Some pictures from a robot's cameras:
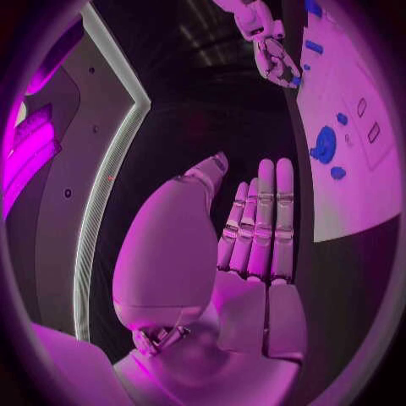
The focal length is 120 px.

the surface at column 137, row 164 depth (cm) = 105.3
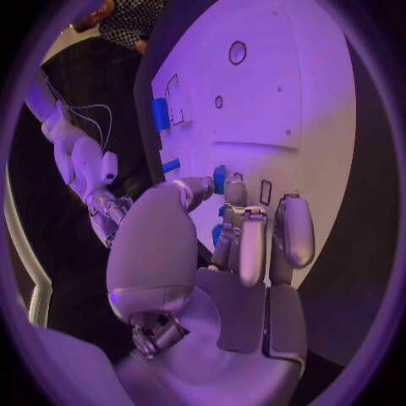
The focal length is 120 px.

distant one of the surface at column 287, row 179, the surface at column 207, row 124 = surface at column 207, row 124
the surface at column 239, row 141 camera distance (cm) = 12.1
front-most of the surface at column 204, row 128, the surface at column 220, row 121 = surface at column 220, row 121
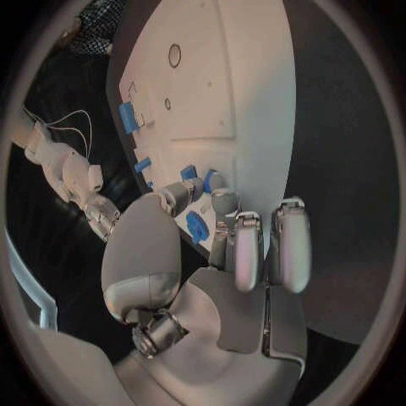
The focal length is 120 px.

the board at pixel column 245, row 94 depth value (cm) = 7.9
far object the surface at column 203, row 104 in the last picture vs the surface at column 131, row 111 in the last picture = surface at column 131, row 111 in the last picture
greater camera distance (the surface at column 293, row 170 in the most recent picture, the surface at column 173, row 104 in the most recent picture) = surface at column 173, row 104 in the most recent picture
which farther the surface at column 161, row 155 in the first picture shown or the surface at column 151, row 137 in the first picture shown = surface at column 151, row 137 in the first picture shown
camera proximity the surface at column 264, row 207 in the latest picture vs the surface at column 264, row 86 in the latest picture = surface at column 264, row 86 in the latest picture
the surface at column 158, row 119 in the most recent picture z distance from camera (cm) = 16.6
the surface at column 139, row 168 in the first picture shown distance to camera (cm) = 102.3
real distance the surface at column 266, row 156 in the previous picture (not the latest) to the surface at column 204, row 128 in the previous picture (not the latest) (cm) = 9.8
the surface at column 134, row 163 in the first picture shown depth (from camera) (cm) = 107.5
